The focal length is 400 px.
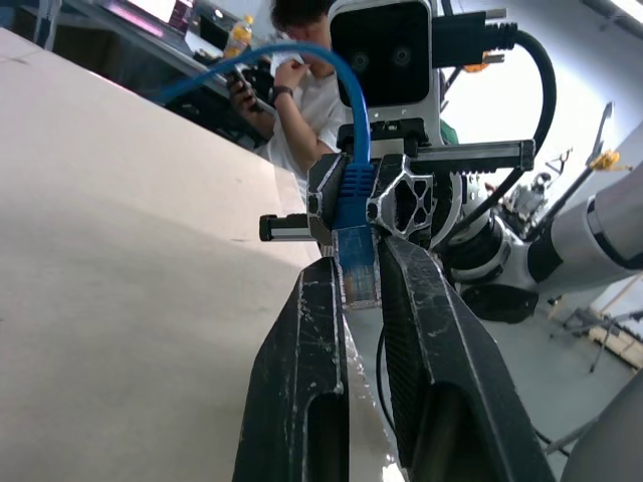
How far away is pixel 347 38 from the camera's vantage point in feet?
0.537

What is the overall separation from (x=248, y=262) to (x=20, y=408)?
0.218 m

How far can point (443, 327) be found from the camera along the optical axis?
0.064m

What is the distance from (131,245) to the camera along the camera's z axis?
0.981ft

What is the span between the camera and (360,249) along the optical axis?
99 millimetres

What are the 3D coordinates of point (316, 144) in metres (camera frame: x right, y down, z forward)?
(-0.011, -0.259, 1.047)

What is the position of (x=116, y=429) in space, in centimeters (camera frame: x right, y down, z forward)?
(-9.4, 8.6, 17.9)

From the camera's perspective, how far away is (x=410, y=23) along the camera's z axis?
0.152 metres

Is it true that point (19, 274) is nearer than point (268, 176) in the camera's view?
Yes

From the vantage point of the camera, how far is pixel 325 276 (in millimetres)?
82

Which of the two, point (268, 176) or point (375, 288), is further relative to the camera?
point (268, 176)

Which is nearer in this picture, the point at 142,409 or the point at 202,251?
the point at 142,409

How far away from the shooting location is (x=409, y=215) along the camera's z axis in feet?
0.442

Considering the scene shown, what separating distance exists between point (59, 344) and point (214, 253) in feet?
0.533

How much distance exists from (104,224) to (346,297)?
0.884ft

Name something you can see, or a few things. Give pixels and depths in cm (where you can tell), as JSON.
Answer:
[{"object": "person", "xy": [301, 90], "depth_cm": 109.3}, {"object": "white coupler", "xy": [361, 387]}]

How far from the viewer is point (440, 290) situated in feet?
0.234

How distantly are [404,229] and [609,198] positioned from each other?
25.1cm
